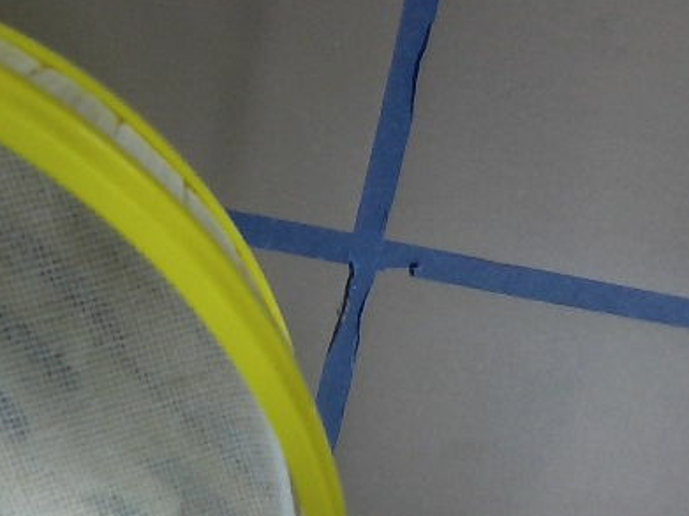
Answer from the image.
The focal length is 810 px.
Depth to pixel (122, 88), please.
0.225 m
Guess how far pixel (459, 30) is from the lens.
0.239 m
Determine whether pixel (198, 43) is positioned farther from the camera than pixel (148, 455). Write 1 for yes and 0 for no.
1
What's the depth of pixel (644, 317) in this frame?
0.270 m
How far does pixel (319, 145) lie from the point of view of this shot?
0.239 m
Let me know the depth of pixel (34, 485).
0.165 m
